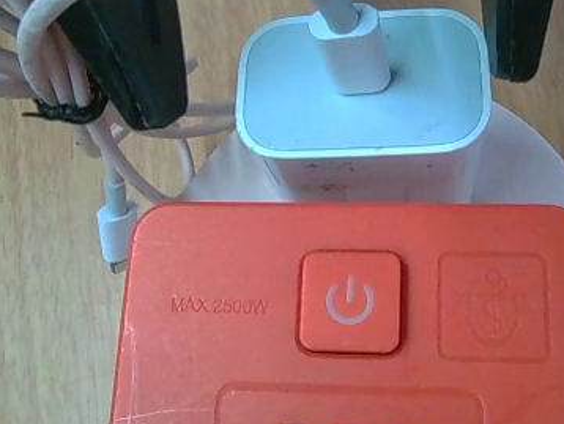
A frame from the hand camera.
In camera coordinates, the surface at [410, 100] has a depth of 4 inches.
The surface at [446, 130] is at a depth of 4 inches.
Along the camera's viewing axis, the surface at [126, 363] is 3 inches out.
From where the picture was taken, the surface at [153, 390] is about 3 inches away.
The picture puts the surface at [216, 405] at a depth of 3 inches.
The camera sees the surface at [295, 152] at a depth of 4 inches.
The distance between the lens and the surface at [2, 353] is 7 inches.
